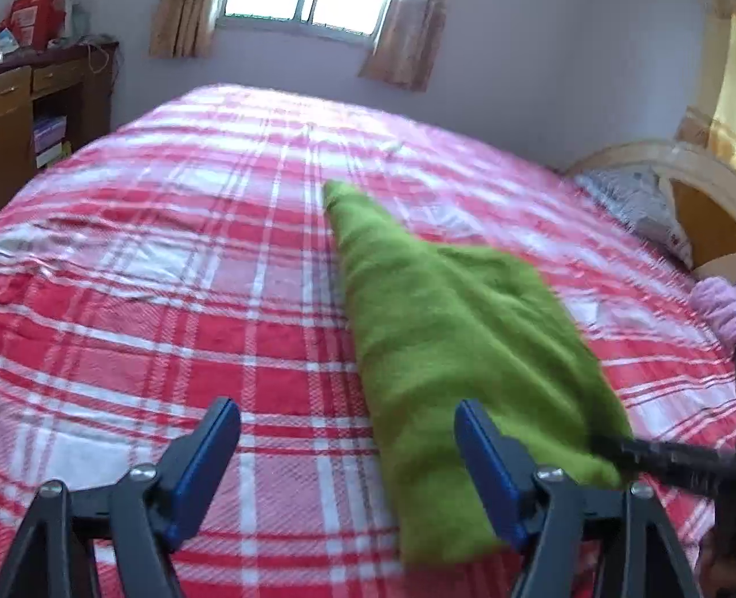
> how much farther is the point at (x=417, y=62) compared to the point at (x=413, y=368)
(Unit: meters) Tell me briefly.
About 1.475 m further away.
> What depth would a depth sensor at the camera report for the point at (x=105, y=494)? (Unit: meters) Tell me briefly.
0.057 m or so.
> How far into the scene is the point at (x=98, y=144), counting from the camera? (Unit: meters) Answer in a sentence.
I'd estimate 0.416 m.
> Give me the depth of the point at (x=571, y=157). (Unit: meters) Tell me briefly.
1.823 m, roughly.
